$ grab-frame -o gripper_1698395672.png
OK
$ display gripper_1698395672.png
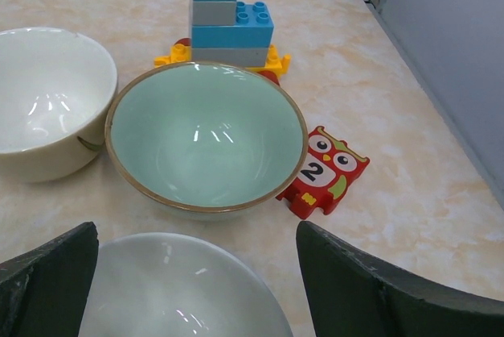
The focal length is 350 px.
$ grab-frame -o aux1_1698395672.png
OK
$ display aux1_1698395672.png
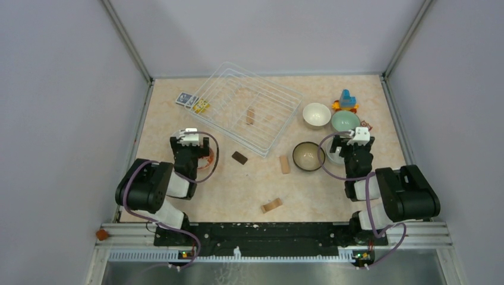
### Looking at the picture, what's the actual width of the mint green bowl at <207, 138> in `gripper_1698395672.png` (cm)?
11.8

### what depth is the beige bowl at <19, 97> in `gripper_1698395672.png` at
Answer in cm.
26.0

